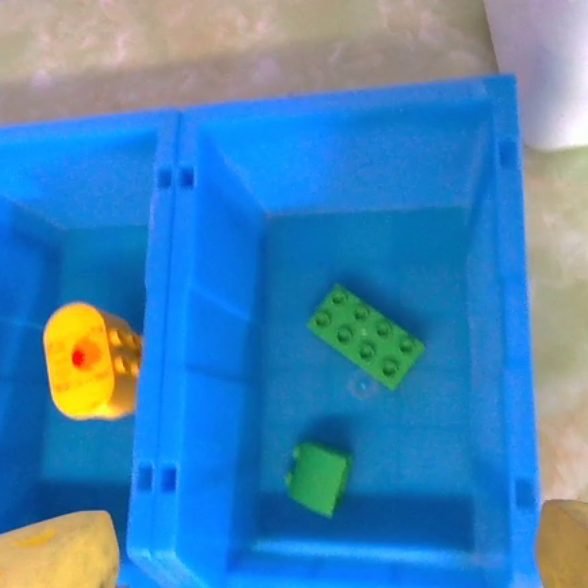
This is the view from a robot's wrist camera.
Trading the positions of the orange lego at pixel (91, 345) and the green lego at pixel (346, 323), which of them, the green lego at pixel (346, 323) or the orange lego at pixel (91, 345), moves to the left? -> the green lego
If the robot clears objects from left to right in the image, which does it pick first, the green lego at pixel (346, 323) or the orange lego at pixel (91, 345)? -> the orange lego
